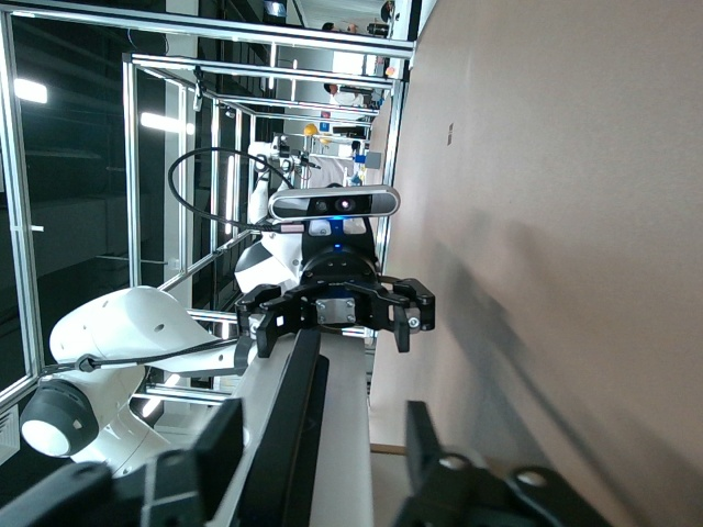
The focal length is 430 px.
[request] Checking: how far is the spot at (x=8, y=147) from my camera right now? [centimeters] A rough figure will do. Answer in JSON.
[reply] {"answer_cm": 129}
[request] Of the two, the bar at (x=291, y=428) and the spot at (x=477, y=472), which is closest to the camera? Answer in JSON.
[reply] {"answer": "spot at (x=477, y=472)"}
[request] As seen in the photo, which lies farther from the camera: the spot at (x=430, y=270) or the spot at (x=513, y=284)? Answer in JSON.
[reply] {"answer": "spot at (x=430, y=270)"}
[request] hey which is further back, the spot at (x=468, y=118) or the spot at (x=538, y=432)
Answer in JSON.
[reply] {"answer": "spot at (x=468, y=118)"}
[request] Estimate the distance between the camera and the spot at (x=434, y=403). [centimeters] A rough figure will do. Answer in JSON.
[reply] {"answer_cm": 56}
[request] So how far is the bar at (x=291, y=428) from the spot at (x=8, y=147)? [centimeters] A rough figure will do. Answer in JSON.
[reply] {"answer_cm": 158}
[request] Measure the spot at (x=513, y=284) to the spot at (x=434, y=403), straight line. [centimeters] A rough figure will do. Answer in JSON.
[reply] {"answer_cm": 28}
